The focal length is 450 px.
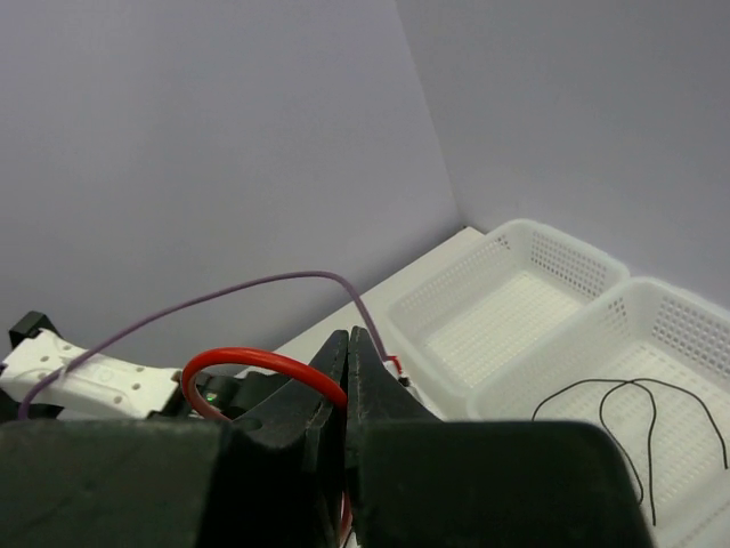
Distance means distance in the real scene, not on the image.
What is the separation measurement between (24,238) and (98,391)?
1.479 ft

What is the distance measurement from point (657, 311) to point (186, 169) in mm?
791

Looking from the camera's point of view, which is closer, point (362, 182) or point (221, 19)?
point (221, 19)

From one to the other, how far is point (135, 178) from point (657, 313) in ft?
2.805

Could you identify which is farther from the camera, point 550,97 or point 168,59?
point 168,59

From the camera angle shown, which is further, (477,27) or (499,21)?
(477,27)

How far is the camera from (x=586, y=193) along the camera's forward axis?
688mm

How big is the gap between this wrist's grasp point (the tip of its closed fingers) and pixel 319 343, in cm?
81.9

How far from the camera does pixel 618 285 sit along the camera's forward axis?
662 millimetres

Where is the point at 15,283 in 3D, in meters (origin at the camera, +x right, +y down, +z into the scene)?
(-0.590, 0.011, 0.746)

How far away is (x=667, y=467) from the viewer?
0.556 meters

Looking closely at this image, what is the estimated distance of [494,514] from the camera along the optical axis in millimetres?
30

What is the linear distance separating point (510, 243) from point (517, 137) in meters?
0.207

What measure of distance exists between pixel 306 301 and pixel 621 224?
63.7 centimetres

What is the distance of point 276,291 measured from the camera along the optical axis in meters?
0.971

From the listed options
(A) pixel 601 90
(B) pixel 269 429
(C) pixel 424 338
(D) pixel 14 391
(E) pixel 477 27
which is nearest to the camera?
(B) pixel 269 429

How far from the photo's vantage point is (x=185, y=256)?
85.3cm

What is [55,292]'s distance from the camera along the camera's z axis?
780 millimetres

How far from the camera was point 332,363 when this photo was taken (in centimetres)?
10.7

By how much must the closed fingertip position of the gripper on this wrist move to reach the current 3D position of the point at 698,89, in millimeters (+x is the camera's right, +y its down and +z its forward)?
(347, -213, 311)

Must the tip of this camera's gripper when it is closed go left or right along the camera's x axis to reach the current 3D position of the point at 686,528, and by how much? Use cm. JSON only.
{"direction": "right", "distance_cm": 31.3}

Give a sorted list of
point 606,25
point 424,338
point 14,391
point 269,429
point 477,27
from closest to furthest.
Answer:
1. point 269,429
2. point 14,391
3. point 606,25
4. point 477,27
5. point 424,338

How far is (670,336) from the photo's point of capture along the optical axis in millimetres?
652

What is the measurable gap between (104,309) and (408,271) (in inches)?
24.43

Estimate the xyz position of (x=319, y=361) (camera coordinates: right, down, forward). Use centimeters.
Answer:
(-1.2, 2.1, 11.1)

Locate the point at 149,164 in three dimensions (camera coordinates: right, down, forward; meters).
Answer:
(-0.369, -0.190, 0.759)

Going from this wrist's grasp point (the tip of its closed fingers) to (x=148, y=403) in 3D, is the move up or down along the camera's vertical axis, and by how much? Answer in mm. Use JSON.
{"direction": "down", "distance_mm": 100}
